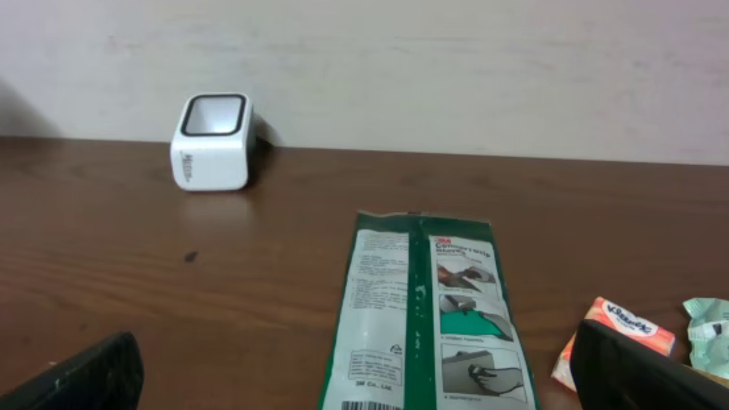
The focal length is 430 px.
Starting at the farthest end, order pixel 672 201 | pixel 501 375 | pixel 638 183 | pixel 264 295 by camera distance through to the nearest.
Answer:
pixel 638 183
pixel 672 201
pixel 264 295
pixel 501 375

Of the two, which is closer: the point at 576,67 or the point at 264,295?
the point at 264,295

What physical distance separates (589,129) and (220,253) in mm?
502

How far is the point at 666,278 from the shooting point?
15.29 inches

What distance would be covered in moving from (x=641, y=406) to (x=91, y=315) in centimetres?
37.5

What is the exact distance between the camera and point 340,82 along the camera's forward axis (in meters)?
0.586

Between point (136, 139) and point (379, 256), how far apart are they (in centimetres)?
48.0

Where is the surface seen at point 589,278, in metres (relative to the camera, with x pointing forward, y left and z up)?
(0.386, -0.200, -0.066)

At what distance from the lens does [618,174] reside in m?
0.571

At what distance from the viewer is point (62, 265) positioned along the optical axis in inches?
15.22

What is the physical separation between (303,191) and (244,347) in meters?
0.242

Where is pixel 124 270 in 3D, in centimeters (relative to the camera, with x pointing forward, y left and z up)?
(38.3, 22.1, -6.1)

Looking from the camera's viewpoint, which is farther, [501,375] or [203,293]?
[203,293]

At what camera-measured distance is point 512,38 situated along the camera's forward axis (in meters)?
0.541

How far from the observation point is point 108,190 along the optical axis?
1.693 ft

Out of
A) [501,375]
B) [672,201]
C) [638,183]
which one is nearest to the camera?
[501,375]

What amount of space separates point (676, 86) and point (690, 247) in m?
0.240

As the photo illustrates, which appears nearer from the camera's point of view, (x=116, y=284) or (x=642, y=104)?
(x=116, y=284)

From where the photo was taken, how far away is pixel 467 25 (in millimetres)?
537

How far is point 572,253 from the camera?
0.417 m

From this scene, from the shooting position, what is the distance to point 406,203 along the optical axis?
0.496 m

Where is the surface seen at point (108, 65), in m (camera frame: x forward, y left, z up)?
(0.600, 0.369, 0.202)

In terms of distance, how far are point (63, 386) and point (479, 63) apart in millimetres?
569
